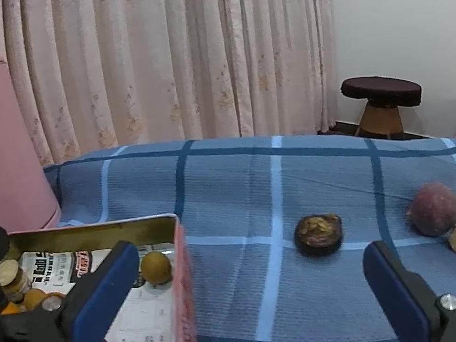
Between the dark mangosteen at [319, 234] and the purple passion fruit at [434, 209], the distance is 0.106 metres.
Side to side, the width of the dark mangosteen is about 0.042 metres.
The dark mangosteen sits 0.221 metres from the camera.
